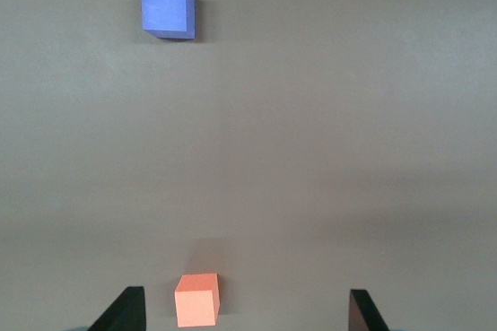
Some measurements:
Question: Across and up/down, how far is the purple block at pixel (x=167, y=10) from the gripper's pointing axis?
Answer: To center the purple block at pixel (x=167, y=10) on the tool axis, the gripper moves 13 centimeters to the left and 24 centimeters up.

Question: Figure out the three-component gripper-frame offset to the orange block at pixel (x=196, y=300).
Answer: 11 centimeters to the left, 19 centimeters down and 37 centimeters forward to reach the orange block at pixel (x=196, y=300).

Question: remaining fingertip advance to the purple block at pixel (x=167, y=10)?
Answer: Something like 33 centimeters.

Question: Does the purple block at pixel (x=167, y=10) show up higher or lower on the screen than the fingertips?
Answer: The purple block at pixel (x=167, y=10) is higher in the photo.

